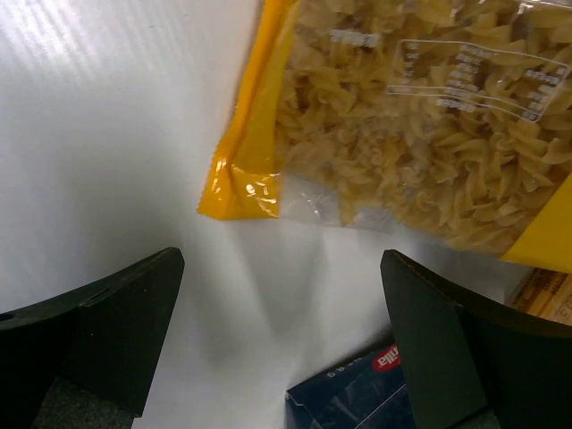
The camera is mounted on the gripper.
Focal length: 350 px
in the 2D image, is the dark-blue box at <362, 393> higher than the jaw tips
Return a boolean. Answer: False
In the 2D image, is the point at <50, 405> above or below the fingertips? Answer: Below
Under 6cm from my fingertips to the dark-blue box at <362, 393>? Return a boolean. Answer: False
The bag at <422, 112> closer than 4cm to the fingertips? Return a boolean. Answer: False
